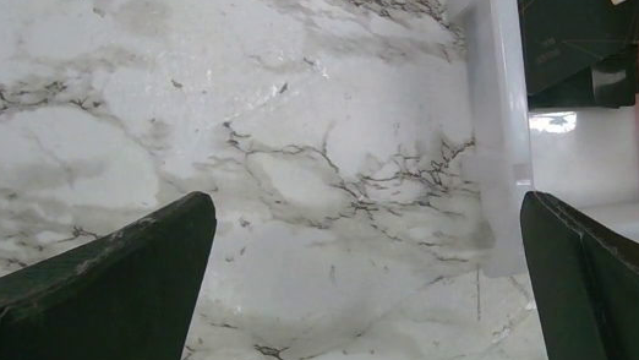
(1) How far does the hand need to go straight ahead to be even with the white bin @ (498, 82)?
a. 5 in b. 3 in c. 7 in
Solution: b.
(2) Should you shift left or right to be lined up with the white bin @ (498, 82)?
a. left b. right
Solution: b.
